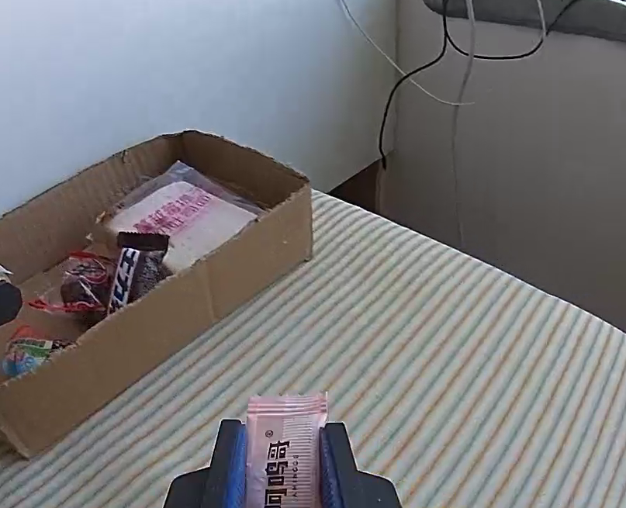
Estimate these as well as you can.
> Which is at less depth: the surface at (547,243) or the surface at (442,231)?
the surface at (547,243)
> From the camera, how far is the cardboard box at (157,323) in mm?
approx. 259 millimeters
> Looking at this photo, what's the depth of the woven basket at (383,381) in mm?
no woven basket in view
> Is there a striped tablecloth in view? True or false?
true
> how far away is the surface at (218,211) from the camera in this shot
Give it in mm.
approx. 332 millimeters
